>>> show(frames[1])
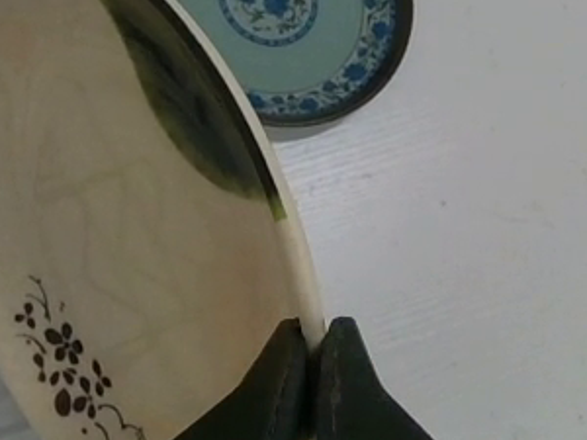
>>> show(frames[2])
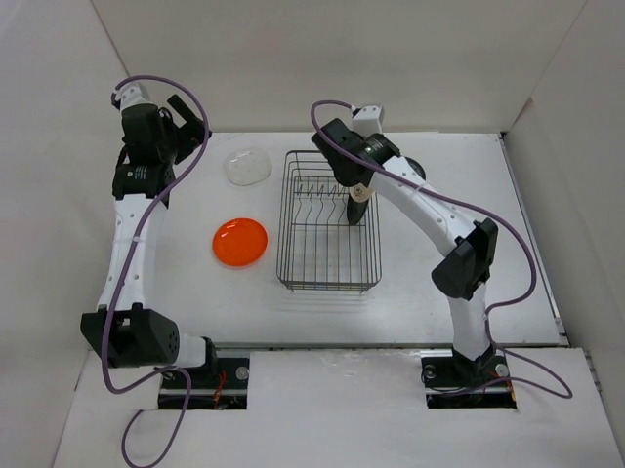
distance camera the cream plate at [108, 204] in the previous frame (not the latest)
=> 0.197 m.
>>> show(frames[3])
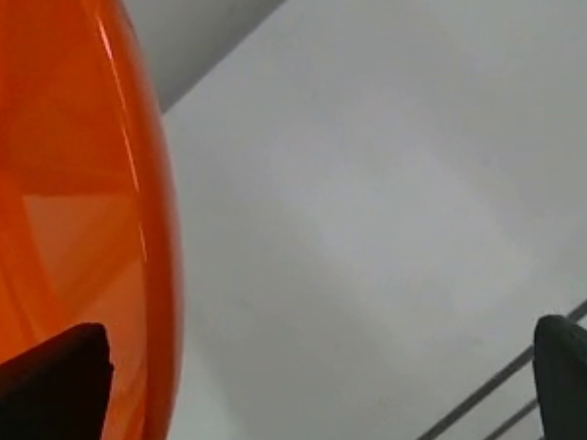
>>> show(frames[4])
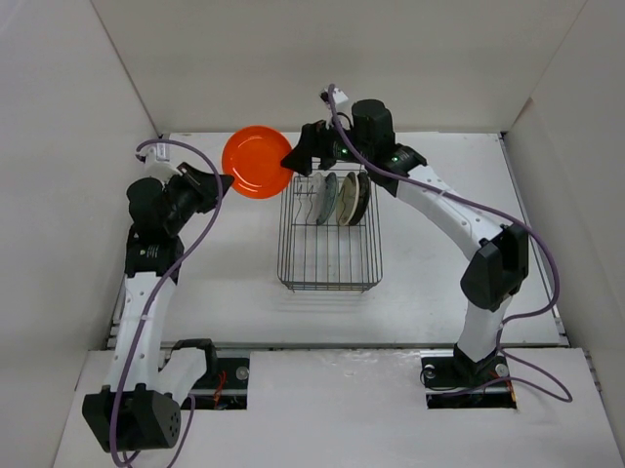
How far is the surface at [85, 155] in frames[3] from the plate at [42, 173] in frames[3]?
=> 0.022 m.
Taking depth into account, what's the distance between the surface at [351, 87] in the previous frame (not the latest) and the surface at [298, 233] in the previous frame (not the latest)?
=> 0.118 m.
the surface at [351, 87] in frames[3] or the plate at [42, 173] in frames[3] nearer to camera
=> The plate at [42, 173] in frames[3].
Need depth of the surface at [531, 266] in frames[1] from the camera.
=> 0.439 m.
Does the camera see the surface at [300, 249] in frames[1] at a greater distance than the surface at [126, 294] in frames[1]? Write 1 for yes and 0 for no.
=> 0
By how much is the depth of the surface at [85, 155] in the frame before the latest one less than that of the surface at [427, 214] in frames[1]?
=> 0.240 m.
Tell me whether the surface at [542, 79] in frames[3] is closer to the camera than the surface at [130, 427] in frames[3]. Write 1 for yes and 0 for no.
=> 0
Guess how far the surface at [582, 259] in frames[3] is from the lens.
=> 0.430 m.
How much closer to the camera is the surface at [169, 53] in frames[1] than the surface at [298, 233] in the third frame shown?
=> 0.382 m.
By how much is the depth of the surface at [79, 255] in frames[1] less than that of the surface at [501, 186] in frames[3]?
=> 0.265 m.
